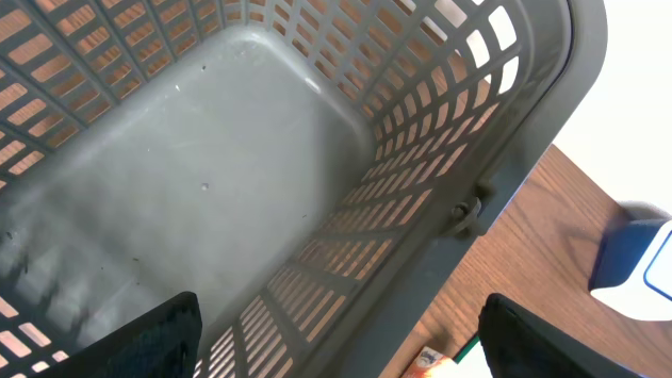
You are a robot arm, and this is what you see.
(1) Give the depth of point 68,264 relative to the camera.
Solution: Around 0.313 meters.
(2) In three-dimensional space, how far apart are point 607,230 and point 316,186?
Solution: Around 0.439 meters.
(3) Checking: how far is point 316,186 from my camera right now?
Solution: Around 0.391 meters.
(4) Could you check which is nearer to the camera, point 226,85 or point 607,230?
Solution: Point 226,85.
